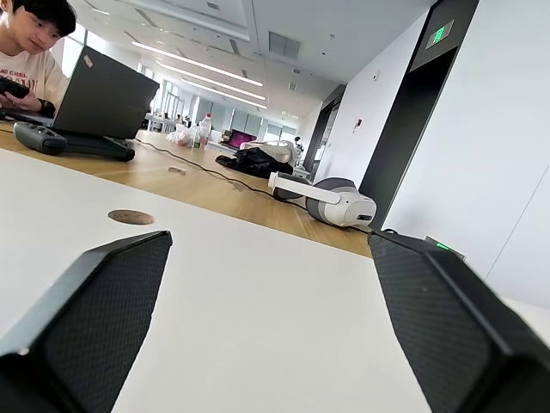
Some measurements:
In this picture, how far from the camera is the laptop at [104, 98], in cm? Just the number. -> 77.3
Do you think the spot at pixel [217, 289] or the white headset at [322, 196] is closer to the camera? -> spot at pixel [217, 289]
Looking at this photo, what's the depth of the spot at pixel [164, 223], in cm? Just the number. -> 31.1
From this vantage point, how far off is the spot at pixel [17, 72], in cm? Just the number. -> 89.3
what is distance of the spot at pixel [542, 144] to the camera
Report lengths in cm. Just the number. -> 102.1
